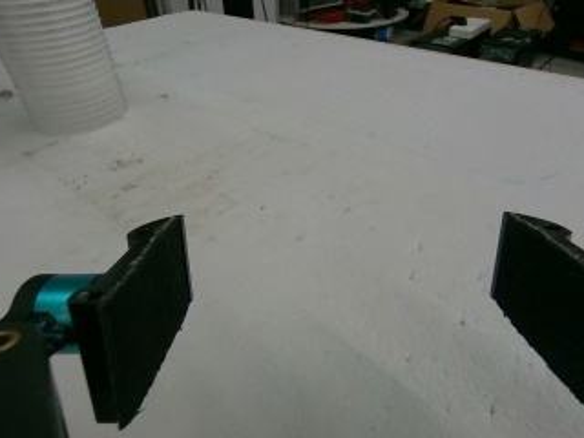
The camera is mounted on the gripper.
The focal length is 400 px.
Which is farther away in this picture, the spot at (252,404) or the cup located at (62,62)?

That's the cup located at (62,62).

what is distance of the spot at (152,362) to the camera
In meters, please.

0.078 m, roughly.

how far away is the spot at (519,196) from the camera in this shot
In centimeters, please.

Roughly 20.9 cm.

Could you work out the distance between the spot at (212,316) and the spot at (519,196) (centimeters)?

That's roughly 16.9 cm.

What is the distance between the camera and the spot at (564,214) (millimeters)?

The depth is 195 mm.

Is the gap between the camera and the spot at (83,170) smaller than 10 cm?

No.

